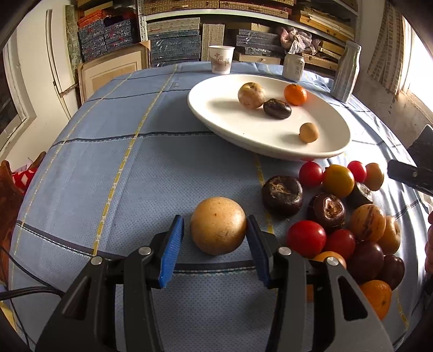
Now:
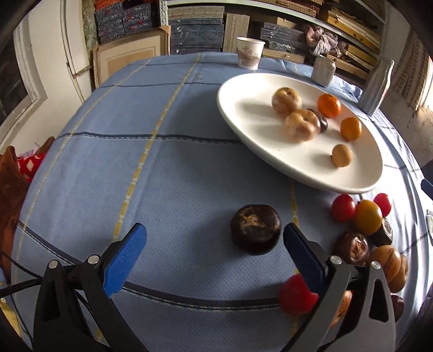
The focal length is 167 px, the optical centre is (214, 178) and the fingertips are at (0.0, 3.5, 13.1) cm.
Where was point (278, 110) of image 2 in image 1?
[244, 102]
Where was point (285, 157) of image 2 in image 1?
[249, 137]
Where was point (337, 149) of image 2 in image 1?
[304, 128]
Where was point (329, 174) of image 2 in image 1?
[294, 147]
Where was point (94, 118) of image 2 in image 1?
[84, 127]
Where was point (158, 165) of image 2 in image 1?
[140, 157]
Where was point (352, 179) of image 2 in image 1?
[318, 147]
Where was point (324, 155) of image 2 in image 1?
[292, 134]
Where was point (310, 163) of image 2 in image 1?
[275, 140]
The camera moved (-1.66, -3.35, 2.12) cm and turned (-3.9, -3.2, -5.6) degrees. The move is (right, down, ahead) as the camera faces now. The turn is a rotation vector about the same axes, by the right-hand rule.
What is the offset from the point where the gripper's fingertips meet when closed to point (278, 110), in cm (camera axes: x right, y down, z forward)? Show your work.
In image 1: (244, 102)
Lens distortion: large, but it has little effect on this depth
With the camera's turn undone = (244, 102) rotated by (3.9, 3.2, 5.6) degrees = (263, 91)
Shift in y = 91 - 110 = -19 px
Pixels from centre = 91 - 178 = -87 px
Depth = (focal length * move down - pixels from centre * move ahead) / shift = (167 * (-3.35) - (-87) * 2.12) / (-19) = (-559.45 - (-184.44)) / (-19) = -375.01 / (-19) = 19.7 cm
Right of the camera: about 8.6 cm
Down from the camera: about -9.1 cm
From the fingertips = (right, down, depth) - fingertips = (8.6, -9.1, 19.7) - (0.0, 3.5, 13.1) = (8.6, -12.6, 6.6) cm
Between the fingers? no
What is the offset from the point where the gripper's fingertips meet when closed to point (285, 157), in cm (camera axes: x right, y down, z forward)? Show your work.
In image 1: (249, 137)
Lens distortion: small
With the camera's turn undone = (249, 137) rotated by (3.9, 3.2, 5.6) degrees = (264, 128)
Shift in y = 128 - 157 = -29 px
Pixels from centre = 128 - 178 = -50 px
Depth = (focal length * move down - pixels from centre * move ahead) / shift = (167 * (-3.35) - (-50) * 2.12) / (-29) = (-559.45 - (-106)) / (-29) = -453.45 / (-29) = 15.6 cm
Right of the camera: about 7.2 cm
Down from the camera: about -2.1 cm
From the fingertips = (right, down, depth) - fingertips = (7.2, -2.1, 15.6) - (0.0, 3.5, 13.1) = (7.2, -5.6, 2.5) cm
Between the fingers? no
